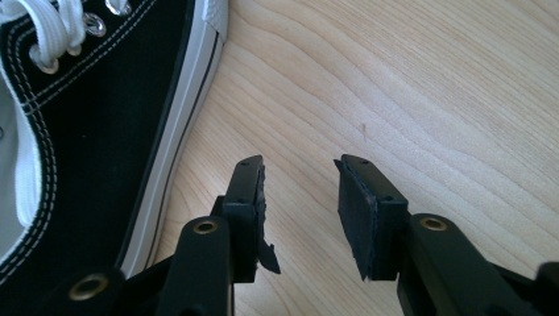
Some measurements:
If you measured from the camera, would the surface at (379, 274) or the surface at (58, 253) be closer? The surface at (379, 274).
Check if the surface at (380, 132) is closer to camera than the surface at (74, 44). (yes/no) No.
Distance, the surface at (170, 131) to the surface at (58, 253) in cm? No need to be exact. 7 cm.
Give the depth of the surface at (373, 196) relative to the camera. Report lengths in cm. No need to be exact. 7 cm.
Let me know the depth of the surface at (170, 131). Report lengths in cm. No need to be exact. 14 cm.
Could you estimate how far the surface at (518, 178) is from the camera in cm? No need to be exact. 15 cm.
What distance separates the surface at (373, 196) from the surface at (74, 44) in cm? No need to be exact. 12 cm.
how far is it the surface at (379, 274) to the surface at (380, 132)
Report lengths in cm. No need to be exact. 10 cm.
